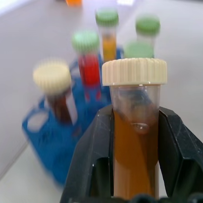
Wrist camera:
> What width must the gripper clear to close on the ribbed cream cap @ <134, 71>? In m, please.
~0.012 metres
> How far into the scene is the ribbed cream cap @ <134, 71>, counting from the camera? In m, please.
~0.075 metres
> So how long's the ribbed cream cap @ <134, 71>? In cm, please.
~3.2 centimetres
